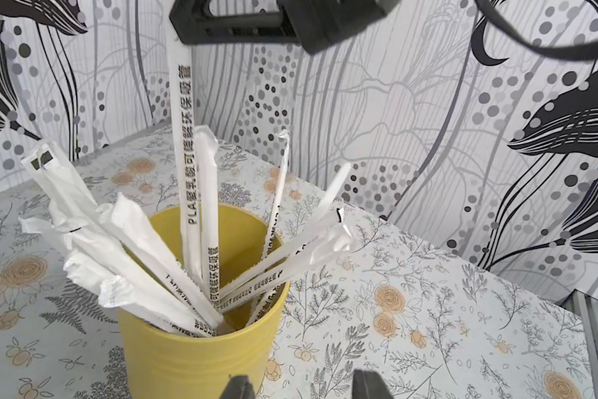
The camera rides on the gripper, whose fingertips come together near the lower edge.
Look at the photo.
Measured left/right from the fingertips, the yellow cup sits 71 millimeters to the left.
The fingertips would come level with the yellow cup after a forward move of 88 millimeters.
